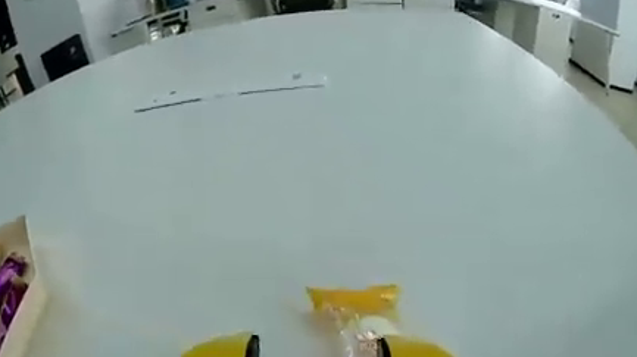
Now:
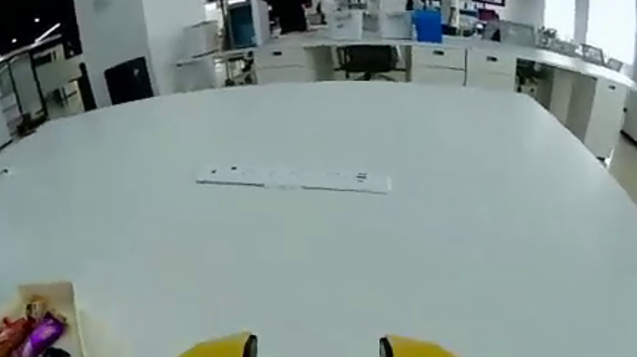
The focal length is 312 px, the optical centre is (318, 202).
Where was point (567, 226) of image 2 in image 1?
[510, 104]
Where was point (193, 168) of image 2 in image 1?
[135, 103]
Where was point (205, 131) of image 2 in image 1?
[144, 75]
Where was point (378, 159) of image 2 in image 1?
[314, 65]
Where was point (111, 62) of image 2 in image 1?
[46, 46]
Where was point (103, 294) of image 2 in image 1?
[56, 225]
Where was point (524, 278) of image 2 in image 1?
[472, 140]
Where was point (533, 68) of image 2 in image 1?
[474, 1]
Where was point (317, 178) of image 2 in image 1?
[254, 86]
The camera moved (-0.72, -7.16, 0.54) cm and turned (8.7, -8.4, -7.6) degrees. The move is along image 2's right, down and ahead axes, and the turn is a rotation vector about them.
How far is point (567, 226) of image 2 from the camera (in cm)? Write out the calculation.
In image 1: (510, 104)
Lens distortion: too large to triangulate
Depth by eye ≈ 29.7 cm
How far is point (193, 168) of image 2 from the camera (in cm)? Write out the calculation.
In image 1: (135, 103)
Lens distortion: too large to triangulate
Depth by eye ≈ 49.5 cm
